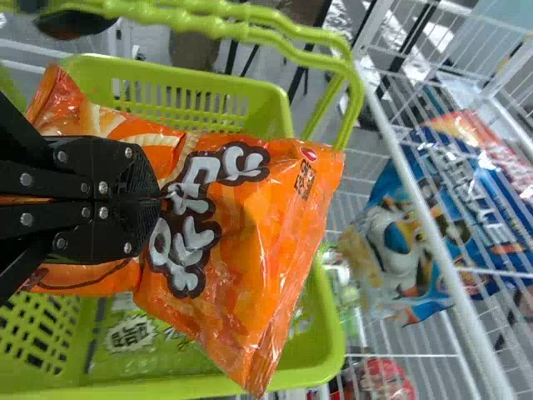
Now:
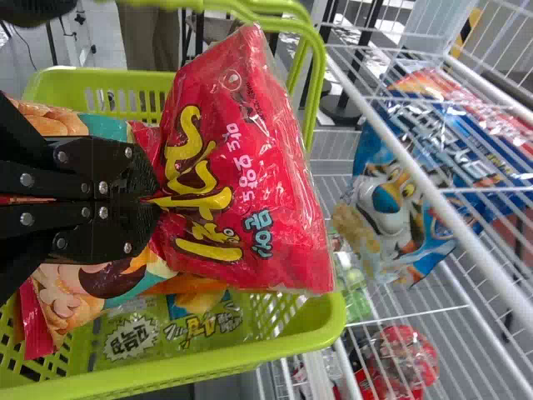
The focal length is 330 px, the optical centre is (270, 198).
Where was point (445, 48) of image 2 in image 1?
[492, 92]
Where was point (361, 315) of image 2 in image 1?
[349, 336]
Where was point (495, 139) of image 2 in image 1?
[521, 205]
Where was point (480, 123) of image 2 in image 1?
[509, 183]
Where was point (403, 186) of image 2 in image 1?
[418, 230]
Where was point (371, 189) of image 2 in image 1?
[385, 224]
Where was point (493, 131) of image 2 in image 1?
[522, 195]
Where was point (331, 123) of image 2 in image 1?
[357, 124]
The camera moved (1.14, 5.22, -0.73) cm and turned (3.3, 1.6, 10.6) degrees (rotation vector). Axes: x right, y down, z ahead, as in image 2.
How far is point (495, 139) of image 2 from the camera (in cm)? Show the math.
Same point in image 1: (521, 205)
Lens distortion: small
With the camera's turn undone = (521, 205) rotated by (-3.3, -1.6, -10.6) degrees = (505, 179)
Disparity in y = 179 - 139 = 40 px
Pixels from centre = 179 - 198 = -19 px
Depth = (focal length * move down - pixels from centre * move ahead) / disparity = (330 * 5.22 - (-19) * (-0.73)) / 40 = (1722.6 - 13.87) / 40 = 1708.73 / 40 = 42.7 cm
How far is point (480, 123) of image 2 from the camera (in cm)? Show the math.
Same point in image 1: (509, 183)
Lens distortion: small
With the camera's turn undone = (509, 183) rotated by (-3.3, -1.6, -10.6) degrees = (489, 160)
Disparity in y = 160 - 123 = 37 px
Pixels from centre = 160 - 198 = -38 px
Depth = (focal length * move down - pixels from centre * move ahead) / disparity = (330 * 5.22 - (-38) * (-0.73)) / 37 = (1722.6 - 27.74) / 37 = 1694.86 / 37 = 45.8 cm
